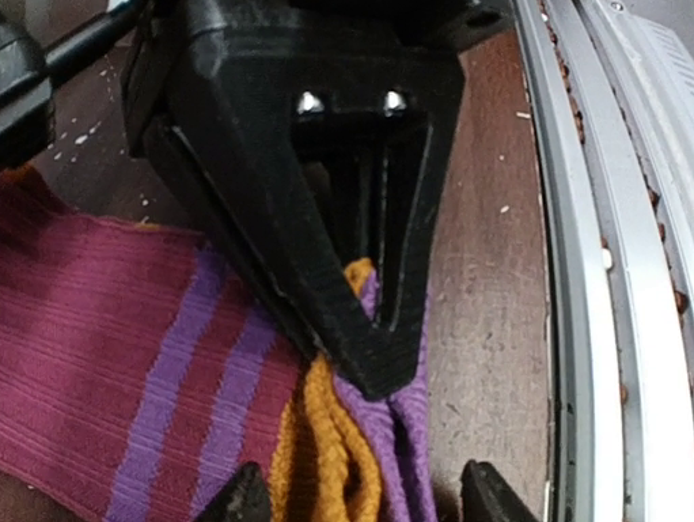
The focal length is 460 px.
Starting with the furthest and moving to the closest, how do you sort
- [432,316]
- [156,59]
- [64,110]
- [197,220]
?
[64,110], [432,316], [197,220], [156,59]

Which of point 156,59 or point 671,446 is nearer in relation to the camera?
point 156,59

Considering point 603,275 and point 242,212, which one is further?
point 603,275

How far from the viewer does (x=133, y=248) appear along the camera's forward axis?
0.409ft

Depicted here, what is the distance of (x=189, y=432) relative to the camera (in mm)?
98

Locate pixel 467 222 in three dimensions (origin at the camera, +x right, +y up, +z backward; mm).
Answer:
(40, 13, -148)

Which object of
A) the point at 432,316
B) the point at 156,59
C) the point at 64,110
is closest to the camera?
the point at 156,59

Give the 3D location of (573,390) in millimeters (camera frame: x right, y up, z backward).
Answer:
(67, -39, -120)

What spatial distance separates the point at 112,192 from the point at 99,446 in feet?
0.302

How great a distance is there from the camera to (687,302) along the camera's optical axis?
134 millimetres

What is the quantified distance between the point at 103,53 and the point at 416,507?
0.367 ft

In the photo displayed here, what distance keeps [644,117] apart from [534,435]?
0.564 ft

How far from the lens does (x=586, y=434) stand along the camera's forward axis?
0.112 m

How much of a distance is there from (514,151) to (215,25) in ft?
0.443

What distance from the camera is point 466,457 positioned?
0.352ft

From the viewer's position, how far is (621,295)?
0.136 meters

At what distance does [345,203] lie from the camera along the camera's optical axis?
11.0 cm

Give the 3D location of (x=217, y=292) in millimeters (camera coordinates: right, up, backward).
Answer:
(-34, -9, -118)

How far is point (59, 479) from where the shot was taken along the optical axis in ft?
0.291

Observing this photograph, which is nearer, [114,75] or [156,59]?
[156,59]

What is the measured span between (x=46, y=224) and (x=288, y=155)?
10.3 centimetres

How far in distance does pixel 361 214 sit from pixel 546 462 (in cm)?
8.2

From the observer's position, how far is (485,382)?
0.118m
